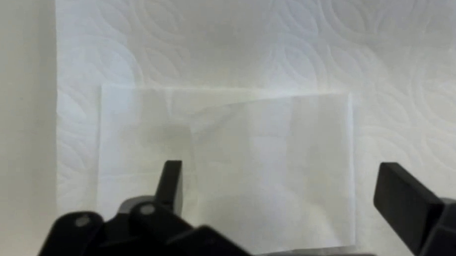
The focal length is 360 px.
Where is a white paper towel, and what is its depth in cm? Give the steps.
Location: (265, 148)
Edges: (99, 166), (353, 175)
Apparent size = √((353 − 99)² + (175 − 166)²) = 254 px
Real size ≈ 14.5 cm
Depth = focal length × real size / apparent size = 360 × 14.5 / 254 = 20.6 cm
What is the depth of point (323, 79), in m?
0.205
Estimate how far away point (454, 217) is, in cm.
11.1
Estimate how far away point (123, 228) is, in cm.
11.3
